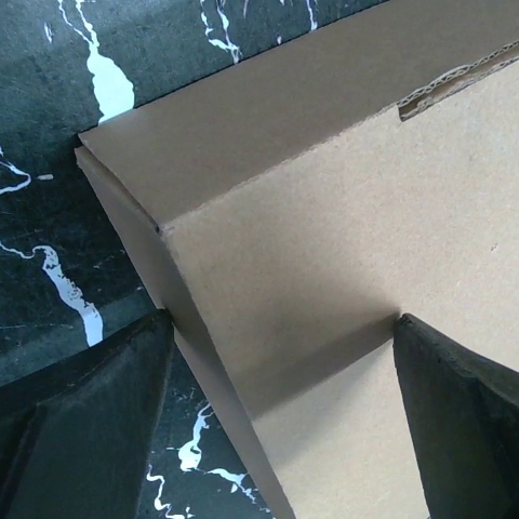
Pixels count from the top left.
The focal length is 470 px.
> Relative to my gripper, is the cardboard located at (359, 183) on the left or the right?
Right
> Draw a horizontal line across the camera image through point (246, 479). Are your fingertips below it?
No
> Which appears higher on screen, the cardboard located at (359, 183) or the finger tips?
The cardboard located at (359, 183)
